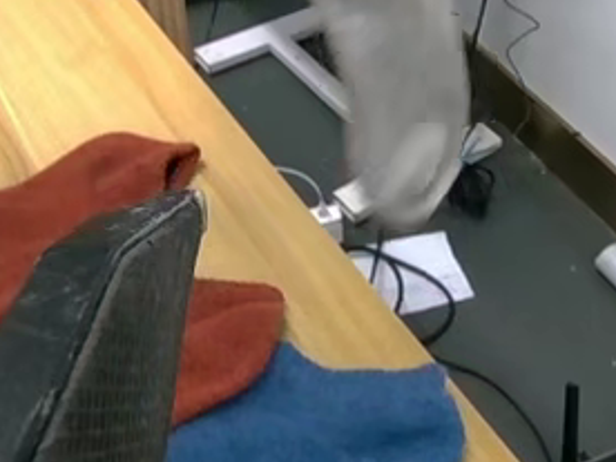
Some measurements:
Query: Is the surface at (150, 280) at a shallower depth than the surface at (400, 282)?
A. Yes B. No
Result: A.
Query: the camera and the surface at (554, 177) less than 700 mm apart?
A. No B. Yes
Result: A.
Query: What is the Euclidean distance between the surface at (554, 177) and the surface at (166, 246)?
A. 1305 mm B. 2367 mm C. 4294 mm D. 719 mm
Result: A.
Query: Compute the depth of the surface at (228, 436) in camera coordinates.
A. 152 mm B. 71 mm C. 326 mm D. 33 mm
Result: C.
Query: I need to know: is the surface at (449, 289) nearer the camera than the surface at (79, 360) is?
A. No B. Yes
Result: A.
